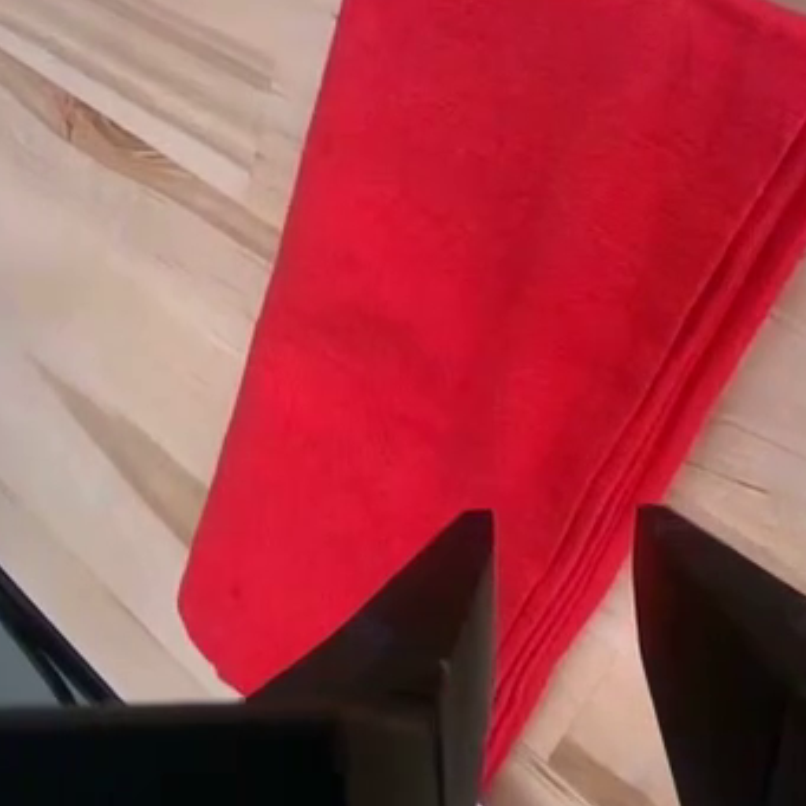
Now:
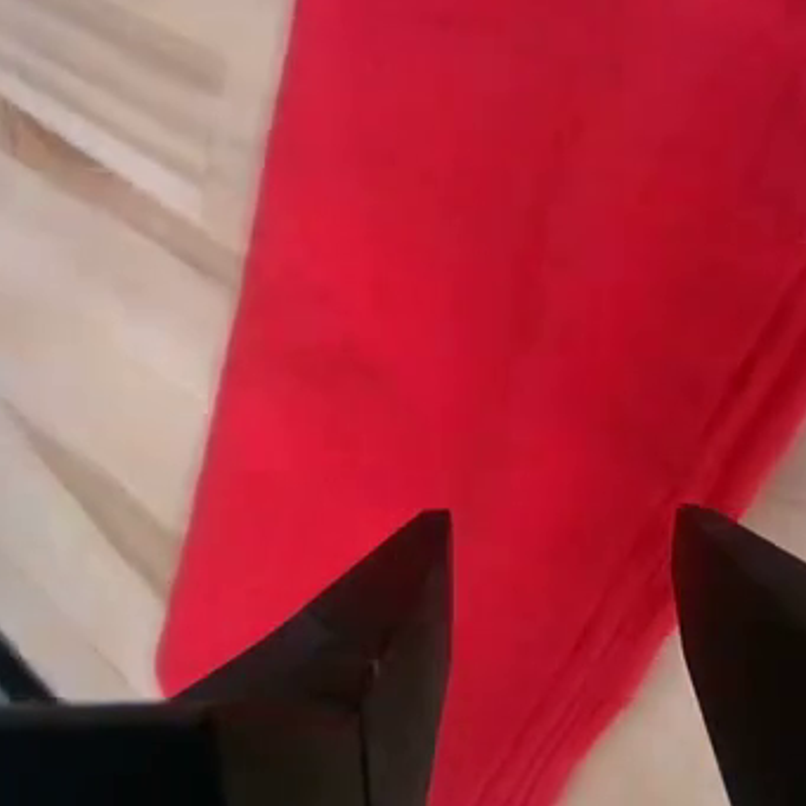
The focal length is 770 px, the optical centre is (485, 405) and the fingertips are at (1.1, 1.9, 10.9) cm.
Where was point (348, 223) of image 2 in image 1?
[380, 202]
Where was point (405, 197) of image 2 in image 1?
[430, 180]
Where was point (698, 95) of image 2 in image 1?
[665, 97]
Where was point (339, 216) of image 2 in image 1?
[372, 196]
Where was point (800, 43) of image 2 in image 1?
[738, 62]
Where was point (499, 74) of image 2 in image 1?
[513, 79]
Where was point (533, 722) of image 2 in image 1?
[518, 627]
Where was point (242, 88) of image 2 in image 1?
[289, 85]
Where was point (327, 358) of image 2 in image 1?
[350, 322]
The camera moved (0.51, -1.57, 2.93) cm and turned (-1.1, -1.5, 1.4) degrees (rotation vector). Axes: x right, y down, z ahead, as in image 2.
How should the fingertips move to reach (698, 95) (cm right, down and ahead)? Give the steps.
In image 1: (665, 97)
Lens distortion: small
Without the rotation = (665, 97) rotated by (1.1, 1.5, -1.4) degrees = (680, 73)
Disparity in y = 73 - 95 = -22 px
Pixels from centre = 73 - 405 = -332 px
Depth = (focal length * move down - pixels from centre * move ahead) / disparity = (770 * (-1.57) - (-332) * 2.93) / (-22) = (-1208.9 - (-972.76)) / (-22) = -236.14 / (-22) = 10.7 cm
Right of the camera = (x - centre x) * depth / focal length = (698 - 485) * 10.7 / 770 = 3.0 cm
Down from the camera = (y - centre y) * depth / focal length = (95 - 405) * 10.7 / 770 = -4.3 cm
From the fingertips = (right, down, depth) - fingertips = (3.0, -4.3, 10.7) - (1.1, 1.9, 10.9) = (1.9, -6.2, -0.2) cm
Between the fingers? no
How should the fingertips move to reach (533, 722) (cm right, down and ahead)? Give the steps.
In image 1: (518, 627)
Lens distortion: small
Without the rotation = (518, 627) rotated by (1.1, 1.5, -1.4) degrees = (543, 610)
Disparity in y = 610 - 722 = -112 px
Pixels from centre = 610 - 405 = 205 px
Depth = (focal length * move down - pixels from centre * move ahead) / disparity = (770 * (-1.57) - 205 * 2.93) / (-112) = (-1208.9 - 600.65) / (-112) = -1809.55 / (-112) = 16.2 cm
Right of the camera = (x - centre x) * depth / focal length = (533 - 485) * 16.2 / 770 = 1.0 cm
Down from the camera = (y - centre y) * depth / focal length = (722 - 405) * 16.2 / 770 = 6.7 cm
From the fingertips = (right, down, depth) - fingertips = (1.0, 6.7, 16.2) - (1.1, 1.9, 10.9) = (-0.1, 4.8, 5.3) cm
Between the fingers? no
